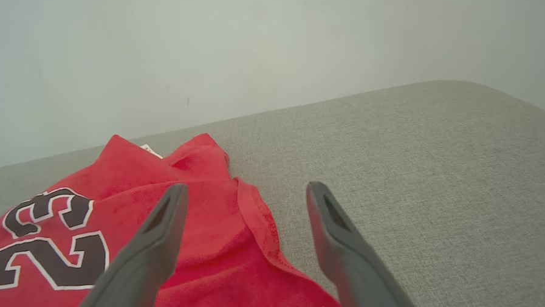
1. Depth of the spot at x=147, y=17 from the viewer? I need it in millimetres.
Roughly 566 mm.
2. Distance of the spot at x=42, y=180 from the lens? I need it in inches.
Roughly 14.6 in.
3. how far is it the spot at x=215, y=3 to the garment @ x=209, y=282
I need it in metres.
Roughly 0.519 m.
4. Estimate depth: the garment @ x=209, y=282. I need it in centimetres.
Roughly 19.5 cm.
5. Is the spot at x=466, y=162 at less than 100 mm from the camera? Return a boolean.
False
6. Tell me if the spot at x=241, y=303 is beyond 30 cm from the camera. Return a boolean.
False
